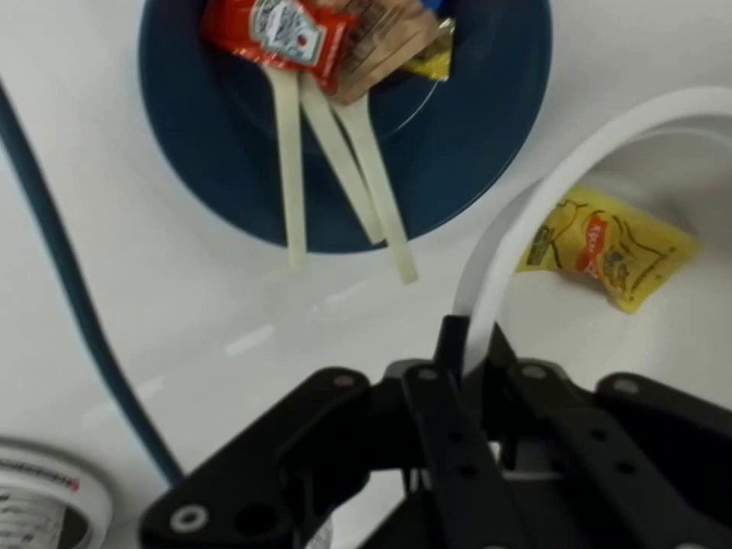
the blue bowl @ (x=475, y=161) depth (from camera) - 29 centimetres
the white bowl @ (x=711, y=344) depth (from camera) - 21 centimetres
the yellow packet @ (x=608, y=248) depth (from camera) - 21 centimetres
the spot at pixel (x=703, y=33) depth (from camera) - 33 centimetres
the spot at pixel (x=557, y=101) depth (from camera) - 34 centimetres
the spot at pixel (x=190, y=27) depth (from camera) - 25 centimetres
